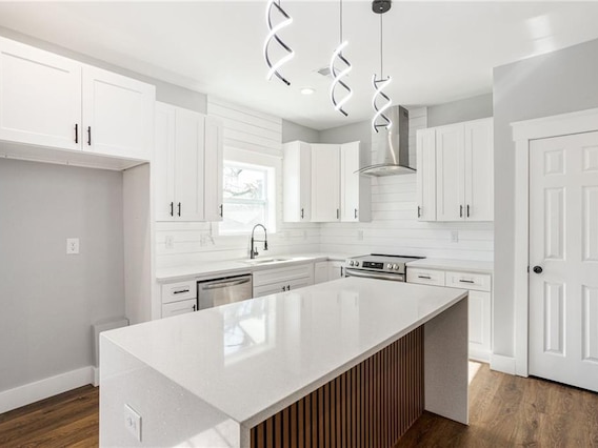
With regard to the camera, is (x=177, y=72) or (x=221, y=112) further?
(x=221, y=112)

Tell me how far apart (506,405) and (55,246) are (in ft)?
12.1

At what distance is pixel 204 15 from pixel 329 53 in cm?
101

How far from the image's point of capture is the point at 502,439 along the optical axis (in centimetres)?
216

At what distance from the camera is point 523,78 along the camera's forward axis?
9.86 feet

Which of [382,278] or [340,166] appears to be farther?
[340,166]

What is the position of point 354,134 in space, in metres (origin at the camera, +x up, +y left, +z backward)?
(1.28, -0.79, -5.01)

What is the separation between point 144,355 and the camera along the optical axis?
4.05ft

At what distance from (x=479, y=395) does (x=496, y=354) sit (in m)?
0.63

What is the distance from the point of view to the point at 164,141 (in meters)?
3.20

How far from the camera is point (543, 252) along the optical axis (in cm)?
293

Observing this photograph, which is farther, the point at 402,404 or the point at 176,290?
the point at 176,290

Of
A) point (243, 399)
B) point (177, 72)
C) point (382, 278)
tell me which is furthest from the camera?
point (382, 278)

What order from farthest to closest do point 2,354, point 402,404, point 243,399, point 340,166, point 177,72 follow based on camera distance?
point 340,166
point 177,72
point 2,354
point 402,404
point 243,399

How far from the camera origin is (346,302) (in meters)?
1.97

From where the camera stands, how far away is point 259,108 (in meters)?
4.36

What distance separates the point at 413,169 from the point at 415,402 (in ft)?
8.64

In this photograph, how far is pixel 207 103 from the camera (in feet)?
12.8

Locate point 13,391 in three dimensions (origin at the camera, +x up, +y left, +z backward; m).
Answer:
(-1.24, 2.10, -2.66)

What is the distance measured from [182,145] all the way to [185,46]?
865 millimetres

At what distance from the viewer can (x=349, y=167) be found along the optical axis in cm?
467

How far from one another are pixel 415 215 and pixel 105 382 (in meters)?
3.78

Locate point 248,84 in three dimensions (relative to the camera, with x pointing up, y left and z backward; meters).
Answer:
(1.42, 0.50, -3.59)
